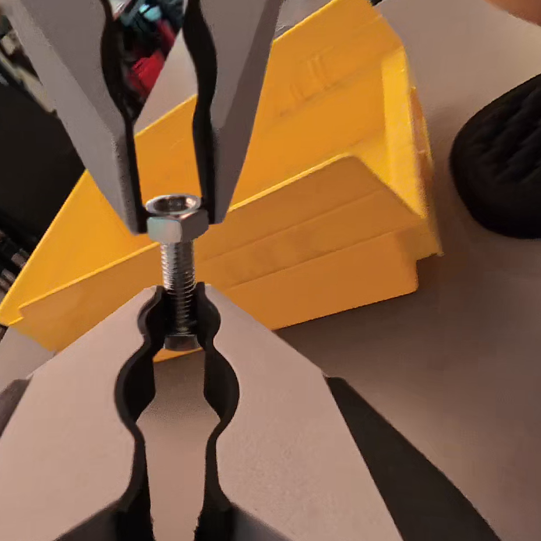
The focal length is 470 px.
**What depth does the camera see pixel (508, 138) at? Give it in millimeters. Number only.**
304

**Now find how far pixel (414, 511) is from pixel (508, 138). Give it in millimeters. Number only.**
277

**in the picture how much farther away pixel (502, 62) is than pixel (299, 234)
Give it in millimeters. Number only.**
155

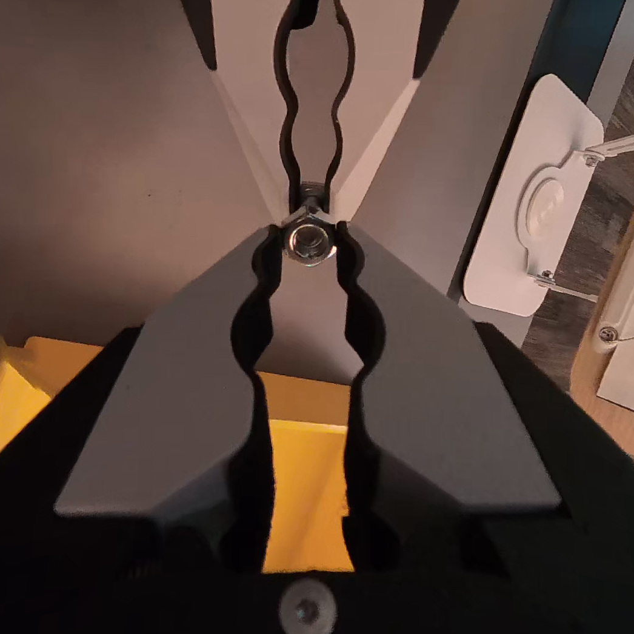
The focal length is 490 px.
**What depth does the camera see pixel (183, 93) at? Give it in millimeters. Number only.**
251

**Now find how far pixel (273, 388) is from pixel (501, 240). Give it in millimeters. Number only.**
294

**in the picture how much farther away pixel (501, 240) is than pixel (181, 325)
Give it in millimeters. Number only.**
378

